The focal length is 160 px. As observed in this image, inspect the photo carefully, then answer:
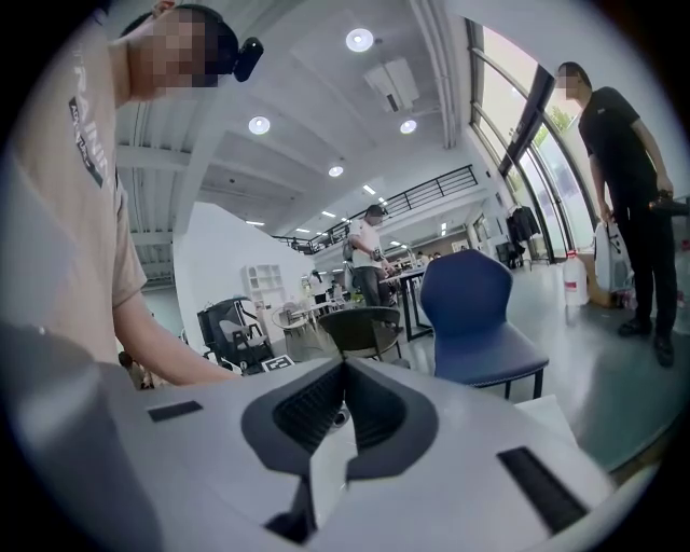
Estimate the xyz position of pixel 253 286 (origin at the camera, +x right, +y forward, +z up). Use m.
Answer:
(-2.303, 3.643, -0.224)

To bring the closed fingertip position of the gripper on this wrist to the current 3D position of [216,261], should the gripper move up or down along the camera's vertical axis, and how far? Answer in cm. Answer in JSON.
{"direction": "up", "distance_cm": 40.5}

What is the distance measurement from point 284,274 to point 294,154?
445.9 centimetres

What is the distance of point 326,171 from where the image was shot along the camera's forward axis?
6244 mm

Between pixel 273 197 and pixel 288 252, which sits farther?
pixel 273 197

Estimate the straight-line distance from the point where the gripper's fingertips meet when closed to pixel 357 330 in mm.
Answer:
791

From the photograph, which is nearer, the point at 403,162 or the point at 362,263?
the point at 362,263

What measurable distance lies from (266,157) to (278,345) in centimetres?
614.5

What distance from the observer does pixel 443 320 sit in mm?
710

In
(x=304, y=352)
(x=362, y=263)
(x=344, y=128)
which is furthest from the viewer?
(x=344, y=128)

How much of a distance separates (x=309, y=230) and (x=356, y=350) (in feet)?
27.611

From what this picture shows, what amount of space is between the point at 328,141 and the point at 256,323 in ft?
20.207

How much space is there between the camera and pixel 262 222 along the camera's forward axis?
8.142m

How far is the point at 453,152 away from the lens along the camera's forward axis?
4441 millimetres

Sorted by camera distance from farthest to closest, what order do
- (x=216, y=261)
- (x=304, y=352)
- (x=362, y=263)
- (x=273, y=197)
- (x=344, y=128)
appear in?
1. (x=273, y=197)
2. (x=344, y=128)
3. (x=216, y=261)
4. (x=304, y=352)
5. (x=362, y=263)

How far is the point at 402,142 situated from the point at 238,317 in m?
7.566

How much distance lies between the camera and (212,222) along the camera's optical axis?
316.5 centimetres

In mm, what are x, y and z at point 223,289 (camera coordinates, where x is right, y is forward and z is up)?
(-2722, 3041, -271)

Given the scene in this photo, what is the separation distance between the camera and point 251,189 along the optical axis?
5859mm

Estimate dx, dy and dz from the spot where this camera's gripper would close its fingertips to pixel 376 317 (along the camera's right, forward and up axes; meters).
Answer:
(0.161, 0.737, -0.163)

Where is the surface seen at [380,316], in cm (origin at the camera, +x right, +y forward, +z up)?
(17.3, 85.0, -21.2)

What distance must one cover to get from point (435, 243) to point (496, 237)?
4014 millimetres

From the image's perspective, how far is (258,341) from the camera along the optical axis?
1.821m

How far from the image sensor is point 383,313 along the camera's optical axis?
85.5 cm

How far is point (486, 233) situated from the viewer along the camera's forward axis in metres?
4.842

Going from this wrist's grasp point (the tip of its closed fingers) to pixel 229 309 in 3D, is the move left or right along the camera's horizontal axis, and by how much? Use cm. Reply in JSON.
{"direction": "left", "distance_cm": 177.5}

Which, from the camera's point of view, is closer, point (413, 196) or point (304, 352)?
point (304, 352)
